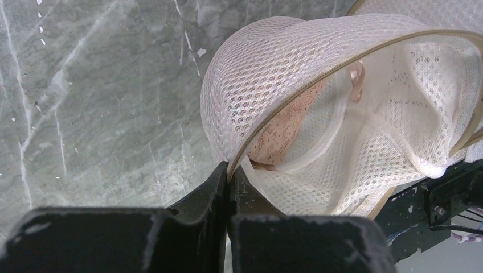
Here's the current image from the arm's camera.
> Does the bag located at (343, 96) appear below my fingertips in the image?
no
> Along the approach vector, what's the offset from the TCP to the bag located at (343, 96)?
99 mm
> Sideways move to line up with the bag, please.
right: 103 mm
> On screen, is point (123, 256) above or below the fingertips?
below
